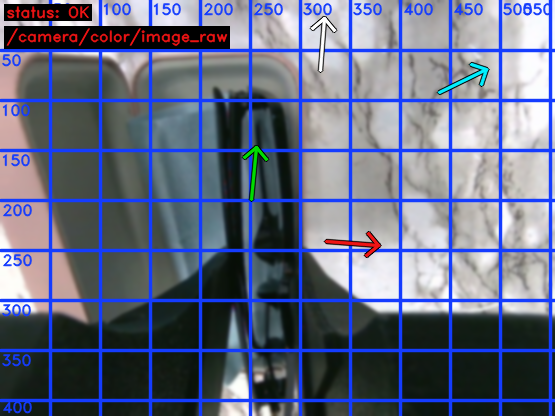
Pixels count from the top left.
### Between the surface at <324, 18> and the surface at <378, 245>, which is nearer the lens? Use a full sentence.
The nearer to the camera, of the surface at <378, 245> and the surface at <324, 18>, is the surface at <324, 18>.

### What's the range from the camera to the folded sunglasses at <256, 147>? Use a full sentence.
Relative to the camera, the folded sunglasses at <256, 147> sits at a depth of 12.7 centimeters.

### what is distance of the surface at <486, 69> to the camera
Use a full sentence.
From the lens, the surface at <486, 69> is about 12.4 centimeters away.

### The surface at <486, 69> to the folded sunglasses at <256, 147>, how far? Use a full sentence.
The vector from the surface at <486, 69> to the folded sunglasses at <256, 147> has a length of 9.0 centimeters.

